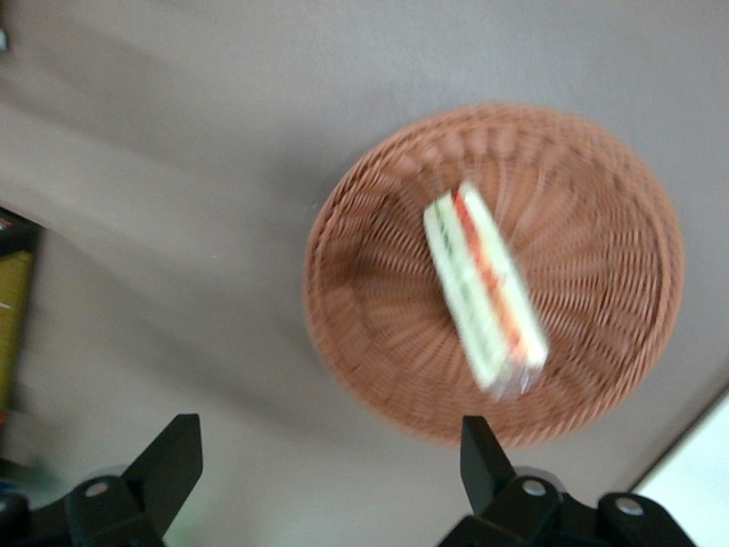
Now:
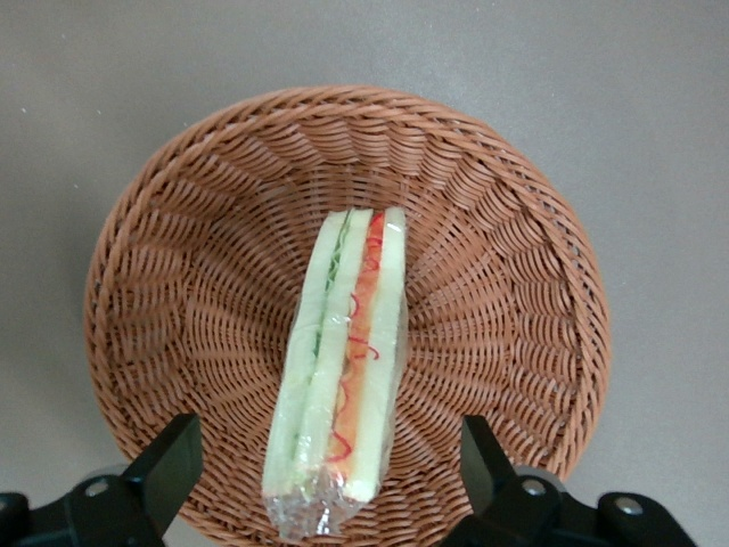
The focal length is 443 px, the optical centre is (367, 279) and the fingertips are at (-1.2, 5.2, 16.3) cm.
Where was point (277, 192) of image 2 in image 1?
[383, 216]
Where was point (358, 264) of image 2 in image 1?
[461, 233]
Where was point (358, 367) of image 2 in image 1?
[497, 291]
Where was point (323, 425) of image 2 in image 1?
[495, 332]
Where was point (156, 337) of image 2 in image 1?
[361, 345]
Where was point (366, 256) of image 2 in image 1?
[463, 225]
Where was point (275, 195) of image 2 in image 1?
[383, 219]
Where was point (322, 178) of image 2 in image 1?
[406, 192]
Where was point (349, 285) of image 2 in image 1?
[463, 248]
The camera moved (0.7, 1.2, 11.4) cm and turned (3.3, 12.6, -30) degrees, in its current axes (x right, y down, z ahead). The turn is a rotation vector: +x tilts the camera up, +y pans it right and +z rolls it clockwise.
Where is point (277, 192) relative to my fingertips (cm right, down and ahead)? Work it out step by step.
Match in image 1: (383, 216)
Lens distortion: small
With the camera's turn undone = (383, 216) rotated by (-3.3, -12.6, 30) degrees = (312, 232)
Shift in y = 232 - 192 = 40 px
Pixels from centre = 232 - 279 = -47 px
Depth = (focal length * move down - pixels from centre * move ahead) / shift = (443 * 1.2 - (-47) * 11.4) / 40 = (531.6 - (-535.8)) / 40 = 1067.4 / 40 = 26.7 cm
Right of the camera = (x - centre x) * depth / focal length = (277 - 367) * 26.7 / 443 = -5.4 cm
Down from the camera = (y - centre y) * depth / focal length = (192 - 279) * 26.7 / 443 = -5.2 cm
From the fingertips = (right, down, depth) - fingertips = (-5.4, -5.2, 26.7) - (-1.2, 5.2, 16.3) = (-4.2, -10.4, 10.4) cm
If I closed now, would that point be between the fingertips? no
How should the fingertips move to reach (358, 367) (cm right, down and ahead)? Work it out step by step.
Match in image 1: (497, 291)
Lens distortion: small
With the camera's turn undone = (497, 291) rotated by (-3.3, -12.6, 30) degrees = (372, 352)
Shift in y = 352 - 367 = -15 px
Pixels from centre = 352 - 279 = 73 px
Depth = (focal length * move down - pixels from centre * move ahead) / shift = (443 * 1.2 - 73 * 11.4) / (-15) = (531.6 - 832.2) / (-15) = -300.6 / (-15) = 20.0 cm
Right of the camera = (x - centre x) * depth / focal length = (358 - 367) * 20.0 / 443 = -0.4 cm
Down from the camera = (y - centre y) * depth / focal length = (367 - 279) * 20.0 / 443 = 4.0 cm
From the fingertips = (right, down, depth) - fingertips = (-0.4, 4.0, 20.0) - (-1.2, 5.2, 16.3) = (0.8, -1.2, 3.7) cm
If I closed now, would that point be between the fingertips? no
